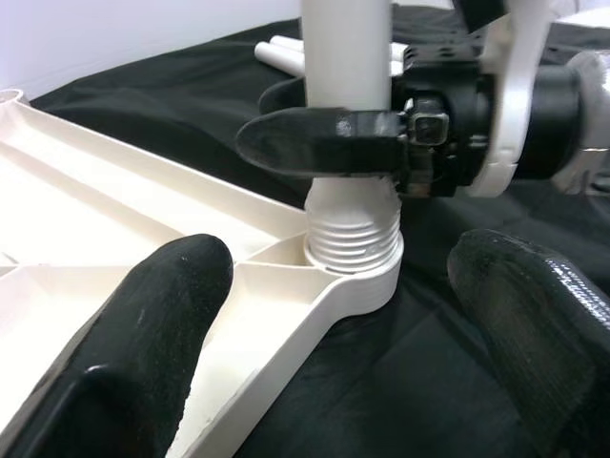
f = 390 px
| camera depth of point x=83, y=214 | 0.264m |
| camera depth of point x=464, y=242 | 0.095m |
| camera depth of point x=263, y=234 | 0.235m |
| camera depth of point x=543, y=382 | 0.065m |
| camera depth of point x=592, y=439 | 0.057m |
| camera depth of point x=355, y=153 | 0.143m |
